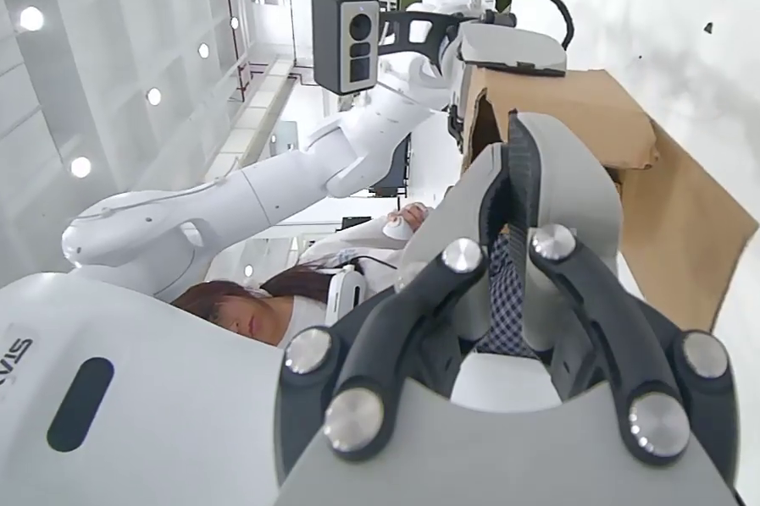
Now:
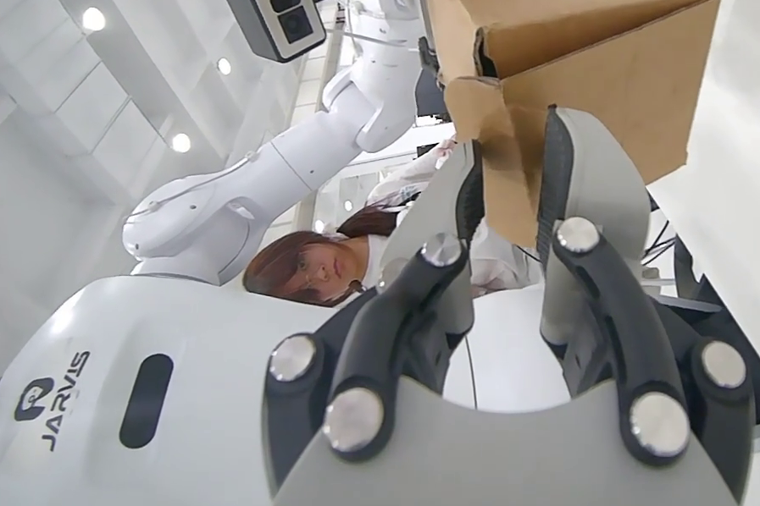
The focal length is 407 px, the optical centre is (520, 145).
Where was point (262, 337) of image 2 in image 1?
[202, 358]
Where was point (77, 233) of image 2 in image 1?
out of view
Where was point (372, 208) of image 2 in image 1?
[304, 267]
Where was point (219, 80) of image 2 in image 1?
[144, 110]
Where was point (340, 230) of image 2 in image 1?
[264, 286]
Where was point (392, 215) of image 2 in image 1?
[327, 275]
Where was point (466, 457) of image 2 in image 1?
on the gripper
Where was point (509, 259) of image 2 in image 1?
hidden
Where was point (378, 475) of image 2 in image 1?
on the gripper
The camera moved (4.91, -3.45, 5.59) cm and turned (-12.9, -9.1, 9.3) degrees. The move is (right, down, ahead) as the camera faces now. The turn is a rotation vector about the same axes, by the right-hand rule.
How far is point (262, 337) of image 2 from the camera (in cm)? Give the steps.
In image 1: (202, 358)
Lens distortion: too large to triangulate
Depth ≈ 36.8 cm
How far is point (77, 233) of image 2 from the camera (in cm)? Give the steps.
In image 1: out of view, so can't triangulate
Depth ≈ 338.4 cm
